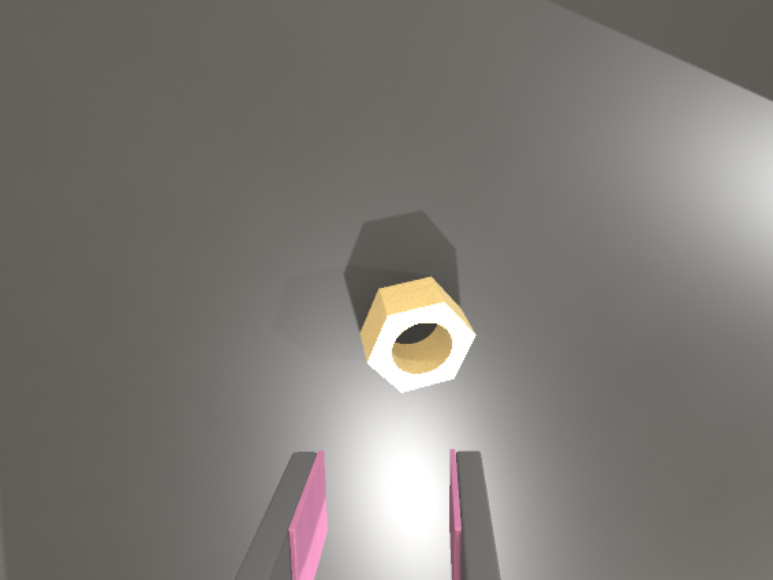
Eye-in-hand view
Your fingertips get to the point at [648, 504] if you move the hand 147 millimetres right, 149 millimetres down and 195 millimetres forward.
For the arm to point straight at the point at [619, 141], its up/down shift in the gripper's own frame is 76 millimetres up.
The left/right displacement of the point at [15, 163] relative to the tool tip is 117 millimetres left.
The point at [619, 141] is positioned to the gripper's right.
To point straight at the point at [15, 163], the robot's hand shifts in its camera picture up.
